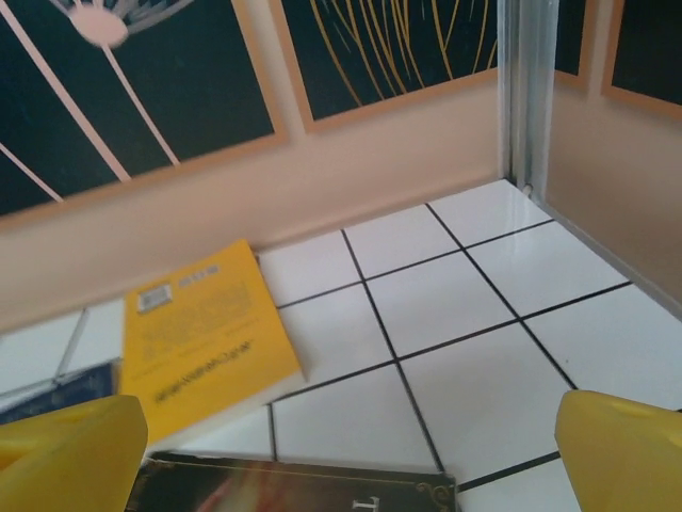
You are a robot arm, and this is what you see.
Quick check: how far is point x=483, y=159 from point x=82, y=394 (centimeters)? 48.4
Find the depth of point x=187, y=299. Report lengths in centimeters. 41.6
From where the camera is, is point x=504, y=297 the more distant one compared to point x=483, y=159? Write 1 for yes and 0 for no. 0
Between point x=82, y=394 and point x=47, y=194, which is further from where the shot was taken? point x=47, y=194
